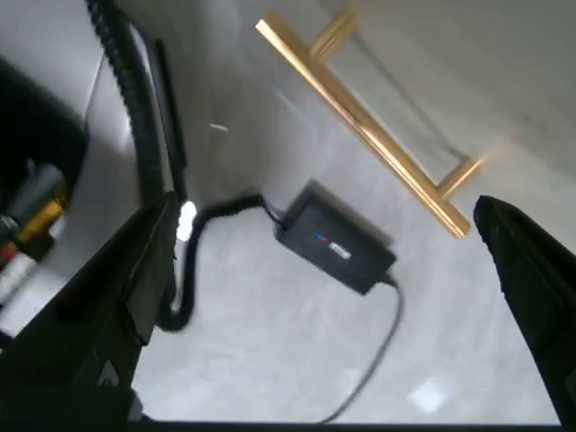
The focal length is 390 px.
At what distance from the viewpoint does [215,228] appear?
2.330 feet

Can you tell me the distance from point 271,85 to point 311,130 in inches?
3.76

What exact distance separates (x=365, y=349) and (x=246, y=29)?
69.4 cm

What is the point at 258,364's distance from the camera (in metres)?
0.867

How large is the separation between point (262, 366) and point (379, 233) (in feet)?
1.319

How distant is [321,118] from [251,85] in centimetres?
12.2

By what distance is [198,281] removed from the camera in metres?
0.754

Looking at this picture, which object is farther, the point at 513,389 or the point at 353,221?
the point at 513,389

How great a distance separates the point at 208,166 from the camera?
660 millimetres

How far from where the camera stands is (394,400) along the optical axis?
3.164 ft

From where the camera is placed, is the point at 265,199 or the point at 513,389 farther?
the point at 513,389

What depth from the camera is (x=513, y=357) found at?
3.056ft

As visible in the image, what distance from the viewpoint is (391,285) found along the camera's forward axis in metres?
0.804

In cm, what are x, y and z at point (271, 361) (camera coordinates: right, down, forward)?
(-3.6, 32.4, 86.8)

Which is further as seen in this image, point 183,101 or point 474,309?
point 474,309

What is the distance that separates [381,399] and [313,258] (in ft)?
1.567

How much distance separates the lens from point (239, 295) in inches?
30.75

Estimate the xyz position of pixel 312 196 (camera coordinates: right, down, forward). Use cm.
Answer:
(4.3, -3.4, 69.1)

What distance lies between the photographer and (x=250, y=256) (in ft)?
2.435

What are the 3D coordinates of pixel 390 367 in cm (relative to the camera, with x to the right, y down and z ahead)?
(24.1, 35.9, 91.1)

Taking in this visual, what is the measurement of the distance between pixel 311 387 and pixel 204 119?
655 millimetres
